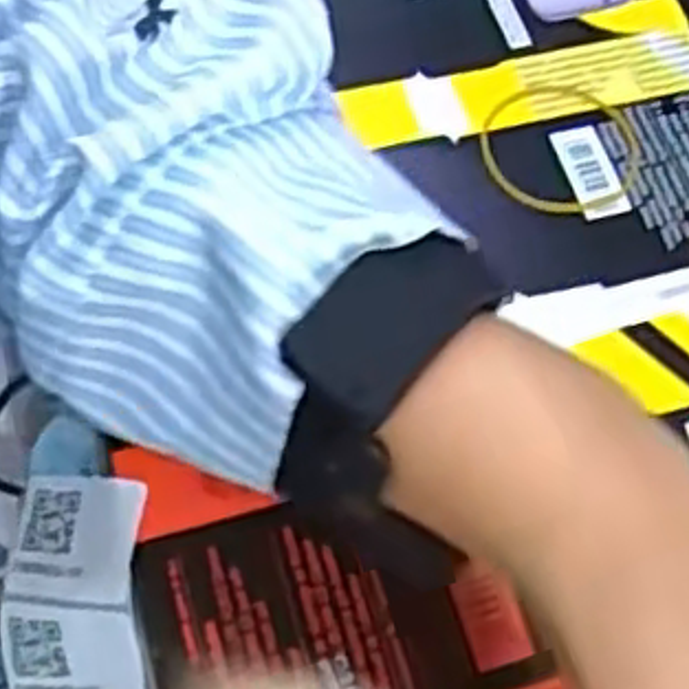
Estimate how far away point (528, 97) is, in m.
0.388
